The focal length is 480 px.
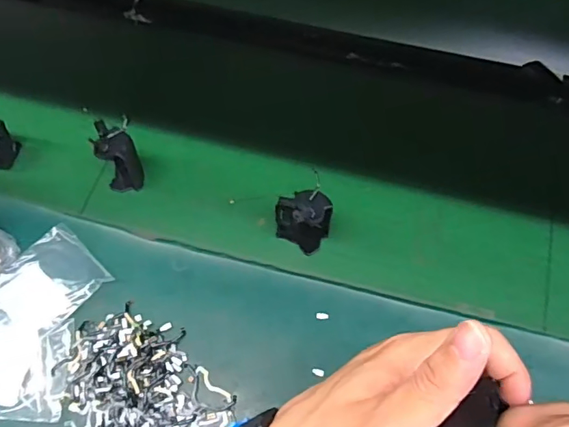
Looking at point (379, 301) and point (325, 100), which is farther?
point (325, 100)

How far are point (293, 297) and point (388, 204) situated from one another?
161mm

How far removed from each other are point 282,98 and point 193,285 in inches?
13.15

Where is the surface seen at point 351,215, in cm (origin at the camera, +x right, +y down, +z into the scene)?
(7.5, 0.3, 54.0)

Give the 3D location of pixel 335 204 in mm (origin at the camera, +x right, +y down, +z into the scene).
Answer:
(57, -9, 541)

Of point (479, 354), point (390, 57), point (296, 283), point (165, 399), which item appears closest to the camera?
point (479, 354)

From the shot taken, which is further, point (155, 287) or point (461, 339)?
point (155, 287)

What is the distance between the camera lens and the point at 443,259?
1.695ft

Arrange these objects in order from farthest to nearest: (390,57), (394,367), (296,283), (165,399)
1. (390,57)
2. (296,283)
3. (165,399)
4. (394,367)

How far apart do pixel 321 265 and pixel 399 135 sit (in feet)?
0.94

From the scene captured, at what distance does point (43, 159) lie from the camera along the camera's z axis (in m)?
0.57

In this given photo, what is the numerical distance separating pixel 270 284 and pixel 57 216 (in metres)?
0.25

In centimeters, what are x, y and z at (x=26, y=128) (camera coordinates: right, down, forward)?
(-30.7, -9.9, 59.0)

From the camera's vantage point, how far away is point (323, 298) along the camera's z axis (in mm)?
477

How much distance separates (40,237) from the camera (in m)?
0.52

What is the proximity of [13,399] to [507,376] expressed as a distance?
0.43 meters

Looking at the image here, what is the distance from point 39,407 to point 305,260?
0.944 ft

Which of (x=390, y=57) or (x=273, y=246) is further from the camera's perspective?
(x=390, y=57)

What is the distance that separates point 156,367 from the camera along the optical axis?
1.467 ft

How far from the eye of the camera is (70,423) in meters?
0.43

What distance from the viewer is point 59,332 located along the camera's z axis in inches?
18.14

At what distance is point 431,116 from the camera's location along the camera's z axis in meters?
0.68

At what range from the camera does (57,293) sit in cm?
48.0
